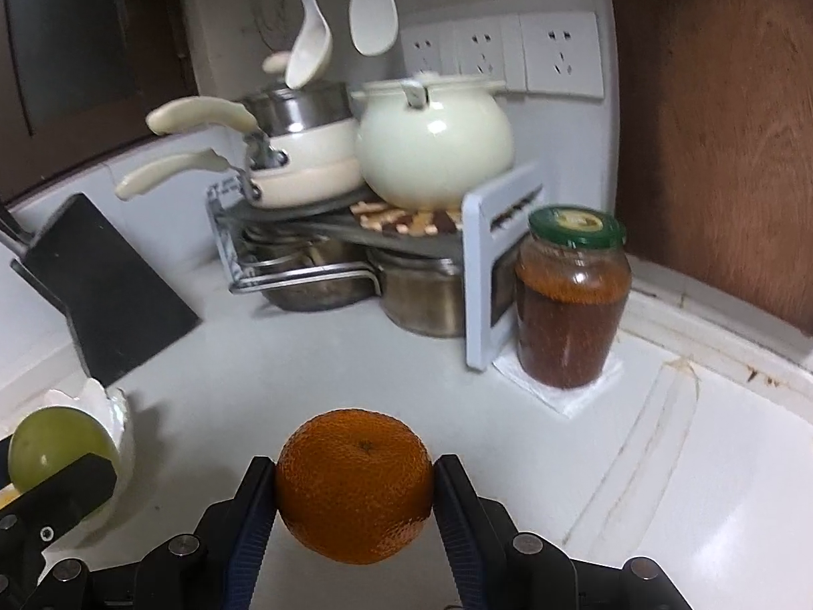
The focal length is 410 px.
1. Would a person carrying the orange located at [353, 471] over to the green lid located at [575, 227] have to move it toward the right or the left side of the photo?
right
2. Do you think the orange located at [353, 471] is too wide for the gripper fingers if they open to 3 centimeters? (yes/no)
yes
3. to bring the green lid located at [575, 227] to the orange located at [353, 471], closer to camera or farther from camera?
closer
